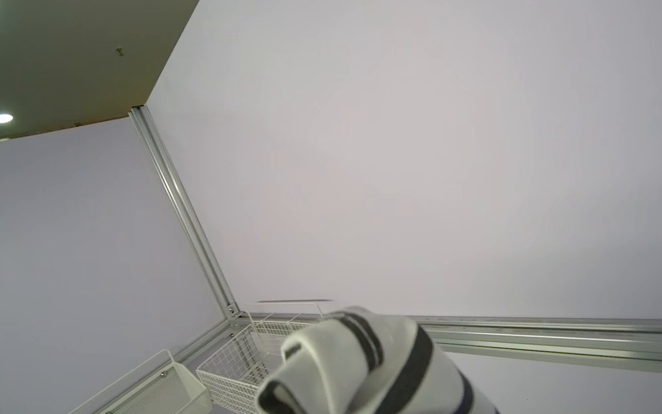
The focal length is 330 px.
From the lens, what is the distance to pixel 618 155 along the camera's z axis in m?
0.276

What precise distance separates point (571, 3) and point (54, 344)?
896mm

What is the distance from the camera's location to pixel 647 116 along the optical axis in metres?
0.257

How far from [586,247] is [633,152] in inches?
3.42

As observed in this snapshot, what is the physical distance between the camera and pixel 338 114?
44.4cm

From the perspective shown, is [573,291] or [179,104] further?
[179,104]

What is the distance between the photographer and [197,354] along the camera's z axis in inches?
30.38

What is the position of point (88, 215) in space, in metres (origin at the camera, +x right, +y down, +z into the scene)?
(-0.518, 0.018, 0.702)

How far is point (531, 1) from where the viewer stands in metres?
0.280

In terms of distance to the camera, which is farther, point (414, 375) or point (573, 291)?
point (573, 291)

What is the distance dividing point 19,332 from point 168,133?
1.502 feet

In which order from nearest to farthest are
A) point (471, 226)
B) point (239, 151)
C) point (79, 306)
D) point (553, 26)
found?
point (553, 26) < point (471, 226) < point (239, 151) < point (79, 306)

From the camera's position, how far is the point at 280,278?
66.5 cm

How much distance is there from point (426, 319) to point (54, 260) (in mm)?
710

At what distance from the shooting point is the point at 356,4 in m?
0.378

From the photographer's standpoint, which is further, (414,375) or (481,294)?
(481,294)

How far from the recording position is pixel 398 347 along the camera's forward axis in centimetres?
9.2

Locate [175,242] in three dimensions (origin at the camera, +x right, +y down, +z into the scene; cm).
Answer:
(-38.0, 8.3, 80.2)

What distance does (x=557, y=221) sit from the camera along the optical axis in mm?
319

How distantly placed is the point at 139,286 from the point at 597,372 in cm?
80.7

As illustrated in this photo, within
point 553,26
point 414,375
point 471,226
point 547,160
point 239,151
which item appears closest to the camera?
point 414,375

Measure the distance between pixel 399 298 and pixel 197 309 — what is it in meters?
0.548

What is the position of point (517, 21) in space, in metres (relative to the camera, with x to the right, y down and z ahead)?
(0.159, -0.148, 0.290)
